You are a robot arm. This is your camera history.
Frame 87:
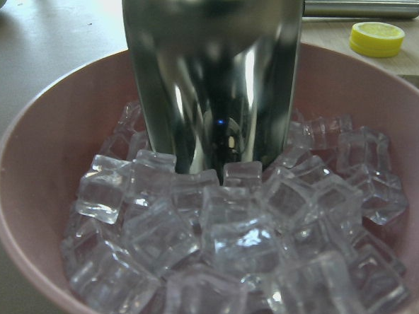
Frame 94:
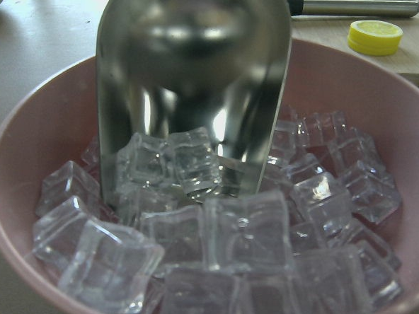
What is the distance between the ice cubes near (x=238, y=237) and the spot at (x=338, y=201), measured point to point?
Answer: 2.3 inches
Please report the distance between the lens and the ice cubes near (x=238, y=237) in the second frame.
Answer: 4.9 inches
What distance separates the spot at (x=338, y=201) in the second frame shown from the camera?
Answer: 6.0 inches
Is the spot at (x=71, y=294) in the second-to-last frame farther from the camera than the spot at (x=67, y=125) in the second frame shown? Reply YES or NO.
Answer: NO
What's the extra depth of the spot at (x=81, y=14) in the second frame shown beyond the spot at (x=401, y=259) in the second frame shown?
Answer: 15.9 inches
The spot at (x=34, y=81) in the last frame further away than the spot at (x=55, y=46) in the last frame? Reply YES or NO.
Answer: NO
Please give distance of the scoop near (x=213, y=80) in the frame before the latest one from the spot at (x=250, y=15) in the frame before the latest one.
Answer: 1.3 inches
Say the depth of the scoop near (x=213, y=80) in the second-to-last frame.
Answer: 6.1 inches
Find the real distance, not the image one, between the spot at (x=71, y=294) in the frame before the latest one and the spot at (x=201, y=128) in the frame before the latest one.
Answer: 3.6 inches
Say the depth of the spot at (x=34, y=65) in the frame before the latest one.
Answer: 16.2 inches
